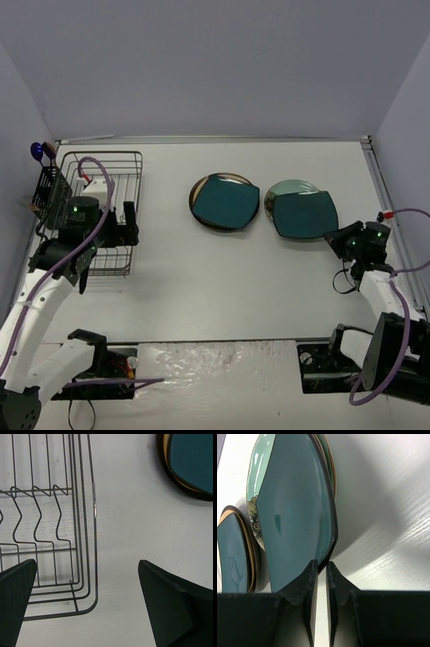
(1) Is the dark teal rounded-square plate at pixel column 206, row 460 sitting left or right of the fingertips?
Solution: The answer is right.
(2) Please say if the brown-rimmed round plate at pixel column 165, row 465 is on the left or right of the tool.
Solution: Right, no doubt.
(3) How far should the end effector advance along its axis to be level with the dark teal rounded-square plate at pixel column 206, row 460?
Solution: I'd say 0.245 m.
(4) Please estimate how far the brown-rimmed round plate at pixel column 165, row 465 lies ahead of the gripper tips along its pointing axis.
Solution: 0.231 m along the approach axis.
